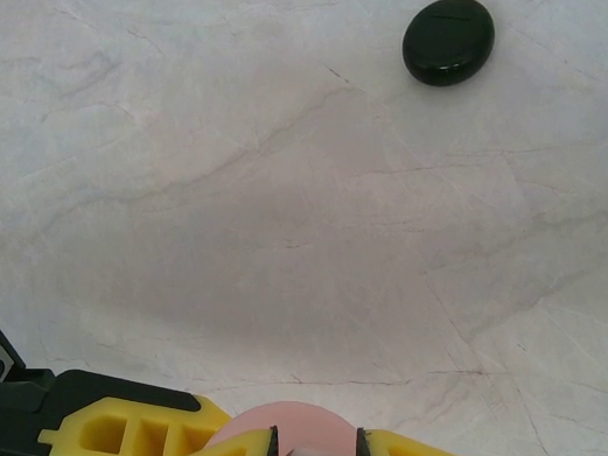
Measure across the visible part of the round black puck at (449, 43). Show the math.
True size ≈ 4.9 cm
Edges: (403, 43), (494, 43)
Size in pixels = 494 - 403 = 91 px
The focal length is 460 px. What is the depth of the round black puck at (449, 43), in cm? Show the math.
Depth = focal length * true size / size in pixels = 460 * 4.9 / 91 = 24.8 cm
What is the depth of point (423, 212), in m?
0.253
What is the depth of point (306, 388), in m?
0.258
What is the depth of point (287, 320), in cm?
27.0
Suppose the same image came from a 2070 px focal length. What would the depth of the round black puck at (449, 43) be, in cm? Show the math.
Depth = focal length * true size / size in pixels = 2070 * 4.9 / 91 = 111.5 cm
